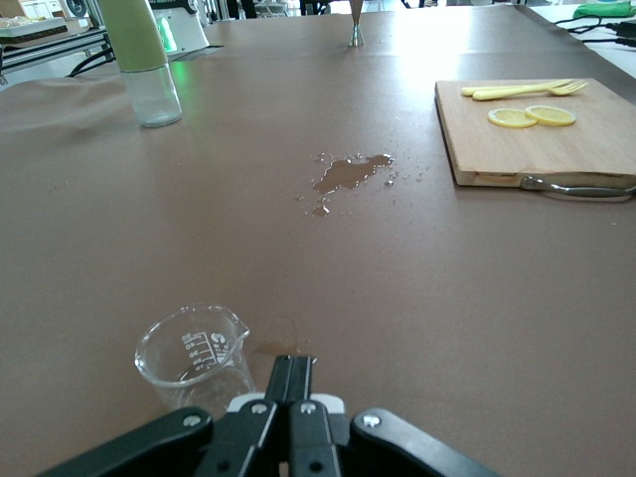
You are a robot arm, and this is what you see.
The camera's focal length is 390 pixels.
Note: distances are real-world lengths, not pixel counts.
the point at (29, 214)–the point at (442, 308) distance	42.9 centimeters.
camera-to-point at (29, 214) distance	40.9 centimeters.
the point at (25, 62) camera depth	144.2 centimeters.
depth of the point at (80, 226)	38.3 centimeters.
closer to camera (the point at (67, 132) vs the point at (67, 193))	The point at (67, 193).
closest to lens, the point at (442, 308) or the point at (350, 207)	The point at (442, 308).
